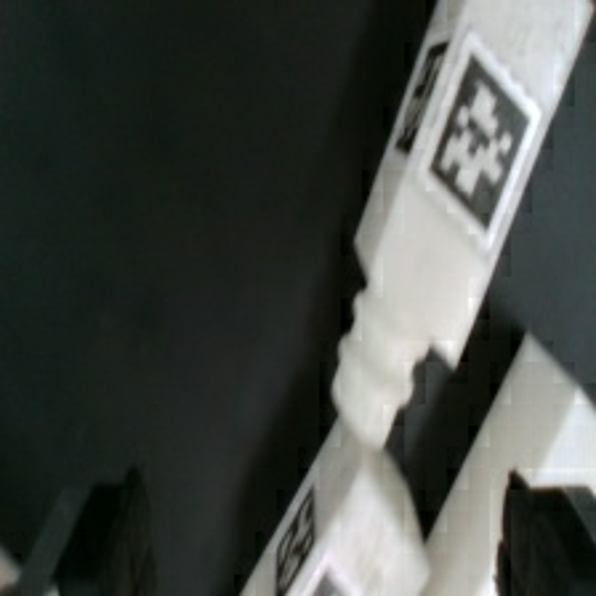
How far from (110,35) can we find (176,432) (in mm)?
76

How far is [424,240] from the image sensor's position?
117 mm

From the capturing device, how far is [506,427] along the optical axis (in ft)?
0.460

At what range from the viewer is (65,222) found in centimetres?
13.8

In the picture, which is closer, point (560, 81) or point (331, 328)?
point (560, 81)

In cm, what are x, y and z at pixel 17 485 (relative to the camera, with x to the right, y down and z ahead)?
(-10.2, 3.9, 15.0)

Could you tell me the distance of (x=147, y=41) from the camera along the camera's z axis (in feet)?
0.429

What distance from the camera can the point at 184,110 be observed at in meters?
0.134

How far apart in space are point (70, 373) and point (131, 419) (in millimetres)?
22

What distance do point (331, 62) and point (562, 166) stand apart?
0.079m

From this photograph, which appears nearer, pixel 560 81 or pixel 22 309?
pixel 560 81

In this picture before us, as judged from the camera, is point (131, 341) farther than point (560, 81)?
Yes

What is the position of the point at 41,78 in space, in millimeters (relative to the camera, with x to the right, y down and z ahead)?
(-82, -38, 132)

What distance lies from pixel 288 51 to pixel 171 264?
55mm

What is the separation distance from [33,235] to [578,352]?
18.7 centimetres

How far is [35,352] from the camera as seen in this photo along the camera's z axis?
14.3cm

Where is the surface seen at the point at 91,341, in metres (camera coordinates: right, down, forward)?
(-0.071, 0.009, 0.143)

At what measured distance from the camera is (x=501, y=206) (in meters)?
0.116

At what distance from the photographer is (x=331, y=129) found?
13.6 centimetres

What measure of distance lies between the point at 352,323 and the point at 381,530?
0.128 ft

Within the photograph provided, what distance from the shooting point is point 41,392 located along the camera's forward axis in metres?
0.145
